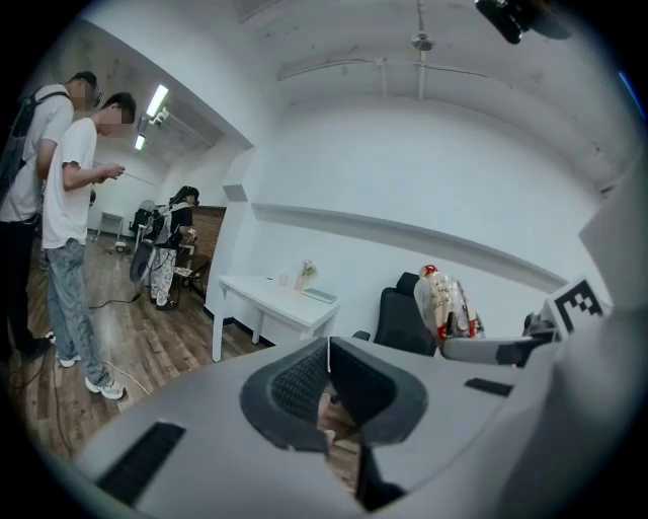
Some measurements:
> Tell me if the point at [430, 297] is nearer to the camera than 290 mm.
Yes
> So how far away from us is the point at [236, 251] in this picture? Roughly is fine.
Around 1553 mm
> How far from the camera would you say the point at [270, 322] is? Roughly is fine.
Around 1499 mm
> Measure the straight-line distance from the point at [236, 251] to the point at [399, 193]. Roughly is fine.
Around 1684 mm
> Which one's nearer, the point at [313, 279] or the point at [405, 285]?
The point at [405, 285]
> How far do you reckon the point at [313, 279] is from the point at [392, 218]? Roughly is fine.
Around 835 mm
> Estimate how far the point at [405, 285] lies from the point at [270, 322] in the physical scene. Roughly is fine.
Around 1339 mm
